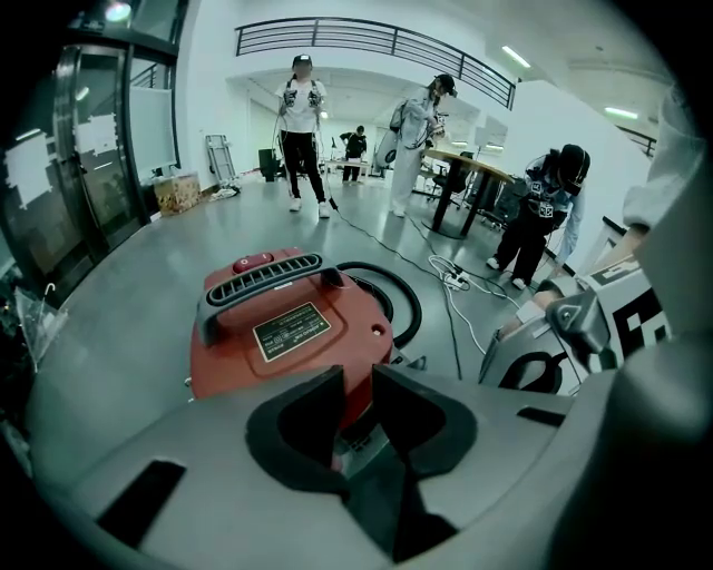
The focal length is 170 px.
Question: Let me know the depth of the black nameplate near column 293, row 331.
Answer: 0.141m

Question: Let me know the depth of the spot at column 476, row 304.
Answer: 0.866m

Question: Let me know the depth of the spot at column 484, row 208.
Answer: 3.384m

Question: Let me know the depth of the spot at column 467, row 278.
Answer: 0.994m

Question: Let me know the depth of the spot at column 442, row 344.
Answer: 0.647m

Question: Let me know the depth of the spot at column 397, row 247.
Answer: 1.266m

